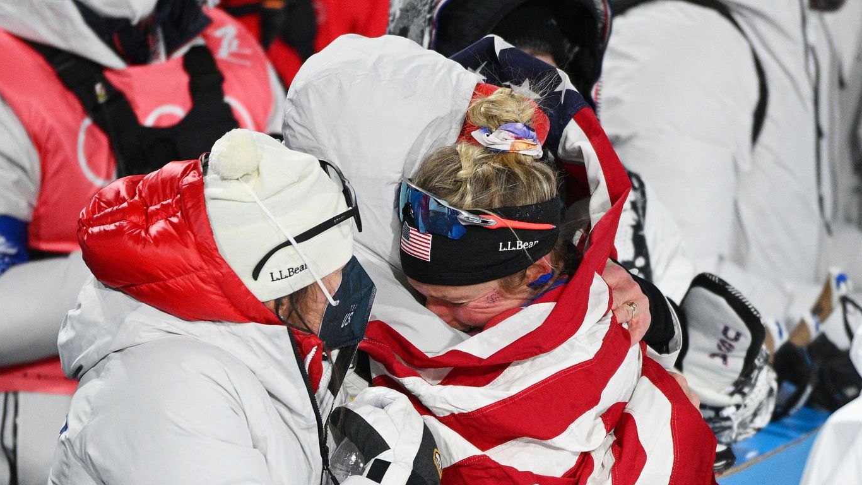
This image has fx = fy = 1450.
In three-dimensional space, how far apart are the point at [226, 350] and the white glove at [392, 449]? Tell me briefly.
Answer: Straight line: 0.8 feet.
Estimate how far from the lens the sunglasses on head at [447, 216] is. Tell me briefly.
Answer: Around 6.0 feet.
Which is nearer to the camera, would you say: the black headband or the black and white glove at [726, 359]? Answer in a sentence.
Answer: The black headband is nearer the lens.
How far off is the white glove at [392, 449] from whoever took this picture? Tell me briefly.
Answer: Looks like 5.7 feet.
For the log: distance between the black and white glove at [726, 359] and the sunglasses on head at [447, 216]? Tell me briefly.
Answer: Around 2.7 feet.
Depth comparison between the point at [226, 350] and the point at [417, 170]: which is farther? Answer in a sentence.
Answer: The more distant is the point at [417, 170].
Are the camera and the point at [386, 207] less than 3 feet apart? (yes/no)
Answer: No
